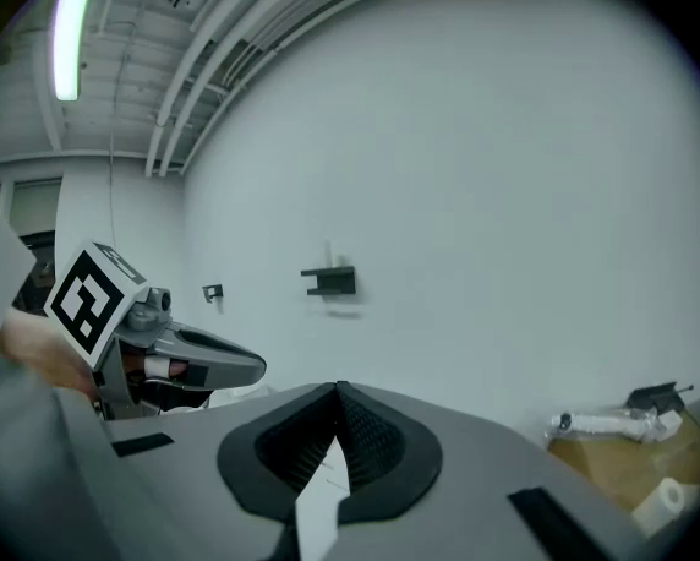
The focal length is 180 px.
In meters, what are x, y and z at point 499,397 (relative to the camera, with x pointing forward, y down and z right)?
(0.407, 0.334, 0.452)

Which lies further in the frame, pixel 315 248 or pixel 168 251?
pixel 168 251

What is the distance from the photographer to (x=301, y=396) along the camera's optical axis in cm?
8.4

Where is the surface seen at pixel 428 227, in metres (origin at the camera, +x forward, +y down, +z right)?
(0.496, -0.150, 0.221)

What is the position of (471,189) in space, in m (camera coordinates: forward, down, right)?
(0.427, -0.245, 0.323)

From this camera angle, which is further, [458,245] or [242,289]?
[242,289]

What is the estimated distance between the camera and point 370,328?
0.615 meters

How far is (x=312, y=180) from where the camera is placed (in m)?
0.680

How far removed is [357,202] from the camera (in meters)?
0.597

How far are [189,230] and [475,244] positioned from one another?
93.09 inches

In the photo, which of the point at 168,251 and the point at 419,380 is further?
the point at 168,251

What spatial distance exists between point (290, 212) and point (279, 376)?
86.3 centimetres

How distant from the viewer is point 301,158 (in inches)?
27.53

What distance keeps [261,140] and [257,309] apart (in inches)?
37.22

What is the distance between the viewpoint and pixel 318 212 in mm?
679

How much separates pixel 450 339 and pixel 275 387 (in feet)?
3.266

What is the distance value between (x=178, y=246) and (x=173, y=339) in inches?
95.83

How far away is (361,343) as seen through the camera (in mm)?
636

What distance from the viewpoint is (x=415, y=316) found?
53.6cm

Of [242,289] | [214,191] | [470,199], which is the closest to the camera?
[470,199]

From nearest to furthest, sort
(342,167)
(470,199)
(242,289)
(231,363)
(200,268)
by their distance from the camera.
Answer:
1. (231,363)
2. (470,199)
3. (342,167)
4. (242,289)
5. (200,268)

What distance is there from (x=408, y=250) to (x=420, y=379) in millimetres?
406

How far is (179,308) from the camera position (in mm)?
1619
